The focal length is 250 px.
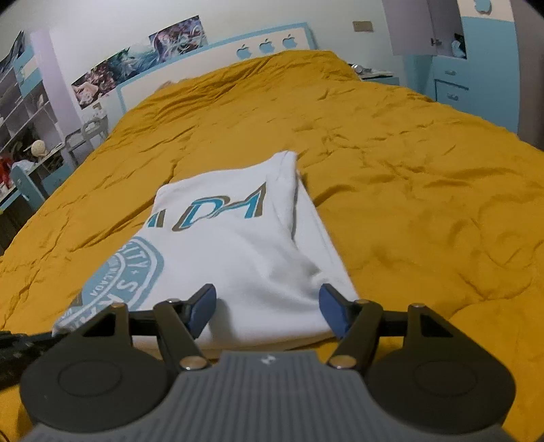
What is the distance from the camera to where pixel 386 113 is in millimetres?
541

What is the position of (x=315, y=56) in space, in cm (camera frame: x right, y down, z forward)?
(29.2, -118.1, 146.1)

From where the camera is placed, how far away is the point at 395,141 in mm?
396

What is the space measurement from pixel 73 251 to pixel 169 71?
1843 mm

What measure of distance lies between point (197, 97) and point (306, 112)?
1.067 meters

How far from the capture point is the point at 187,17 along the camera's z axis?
4.762ft

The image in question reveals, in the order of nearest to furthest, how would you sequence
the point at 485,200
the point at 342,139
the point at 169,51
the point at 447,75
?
the point at 485,200 < the point at 342,139 < the point at 447,75 < the point at 169,51

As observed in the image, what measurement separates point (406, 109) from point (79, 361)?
0.719m

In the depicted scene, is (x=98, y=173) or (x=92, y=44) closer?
(x=98, y=173)

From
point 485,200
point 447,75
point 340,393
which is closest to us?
point 340,393

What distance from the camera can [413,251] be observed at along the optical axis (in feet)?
0.691

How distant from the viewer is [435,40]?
4.045 feet

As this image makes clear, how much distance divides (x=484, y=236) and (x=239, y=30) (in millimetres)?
2130

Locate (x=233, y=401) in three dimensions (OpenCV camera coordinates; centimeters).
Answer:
(-0.9, 3.8, 4.8)

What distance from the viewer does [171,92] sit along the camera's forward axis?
1.507 meters

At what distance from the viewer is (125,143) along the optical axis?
1300 millimetres

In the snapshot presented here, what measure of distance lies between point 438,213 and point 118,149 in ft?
5.077

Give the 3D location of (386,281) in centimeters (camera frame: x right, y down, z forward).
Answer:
(9.6, 4.3, 19.8)

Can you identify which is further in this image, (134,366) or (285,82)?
(285,82)

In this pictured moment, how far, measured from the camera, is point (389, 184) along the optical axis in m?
0.298

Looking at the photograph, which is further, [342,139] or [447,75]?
[447,75]

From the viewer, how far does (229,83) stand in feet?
4.936

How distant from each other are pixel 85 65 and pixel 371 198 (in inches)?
105.07
